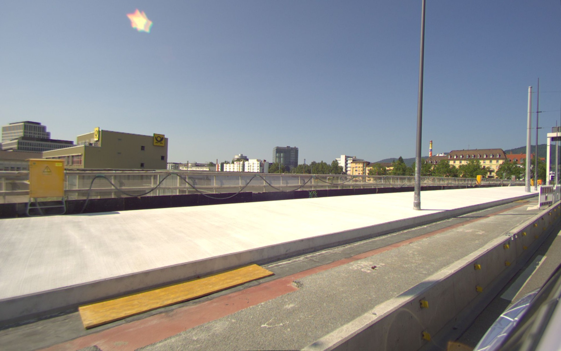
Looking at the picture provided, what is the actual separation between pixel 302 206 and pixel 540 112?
36051 mm

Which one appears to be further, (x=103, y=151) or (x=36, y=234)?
(x=103, y=151)

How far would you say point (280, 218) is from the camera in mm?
8029

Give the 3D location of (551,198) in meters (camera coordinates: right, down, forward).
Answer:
(13.39, 1.21, 14.13)

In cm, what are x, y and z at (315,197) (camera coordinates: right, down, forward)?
(184, 116, 1372)

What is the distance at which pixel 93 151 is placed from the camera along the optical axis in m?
77.7

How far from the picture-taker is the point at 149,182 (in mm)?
9646

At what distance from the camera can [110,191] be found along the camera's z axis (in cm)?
892

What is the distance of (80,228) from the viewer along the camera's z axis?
610cm

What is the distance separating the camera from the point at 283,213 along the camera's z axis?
8735mm

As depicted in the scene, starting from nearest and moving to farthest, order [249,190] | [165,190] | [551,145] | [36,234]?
[36,234] < [165,190] < [249,190] < [551,145]

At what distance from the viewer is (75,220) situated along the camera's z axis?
6.84m

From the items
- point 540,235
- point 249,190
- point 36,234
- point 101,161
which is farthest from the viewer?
point 101,161

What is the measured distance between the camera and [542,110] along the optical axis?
26.8 meters

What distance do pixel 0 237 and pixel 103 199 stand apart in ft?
11.7

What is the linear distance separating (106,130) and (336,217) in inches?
3439

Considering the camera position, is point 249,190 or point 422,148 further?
point 249,190

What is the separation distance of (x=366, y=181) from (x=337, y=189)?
2.93 meters

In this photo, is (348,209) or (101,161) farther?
(101,161)

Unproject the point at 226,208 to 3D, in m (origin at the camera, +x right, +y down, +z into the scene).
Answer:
(-1.64, 1.15, 9.48)

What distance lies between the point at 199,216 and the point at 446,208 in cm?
933

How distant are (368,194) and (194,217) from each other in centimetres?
1098

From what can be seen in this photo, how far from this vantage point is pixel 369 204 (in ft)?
38.2
